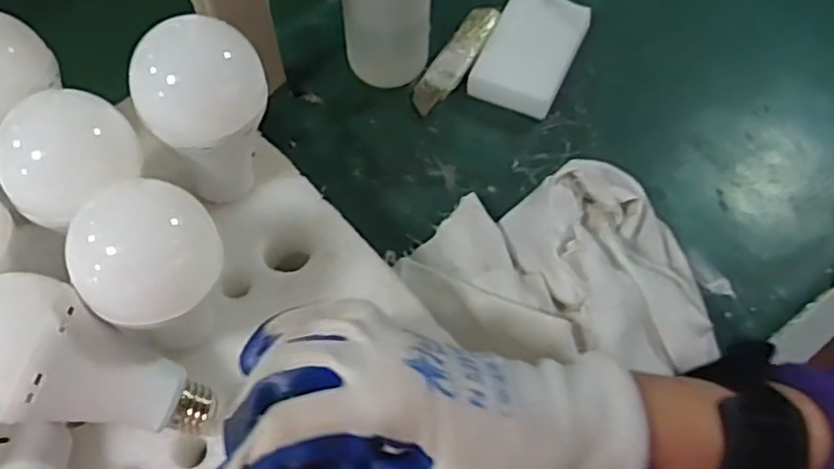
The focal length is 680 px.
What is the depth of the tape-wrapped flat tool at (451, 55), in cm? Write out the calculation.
Opposite edges: (495, 8), (417, 110)
Physical size across the view ≈ 9.7 cm
Size in pixels = sqrt((495 - 417)^2 + (110 - 8)^2) = 128 px
Distance = focal length * physical size / size in pixels = 680 * 9.7 / 128 = 51.5 cm
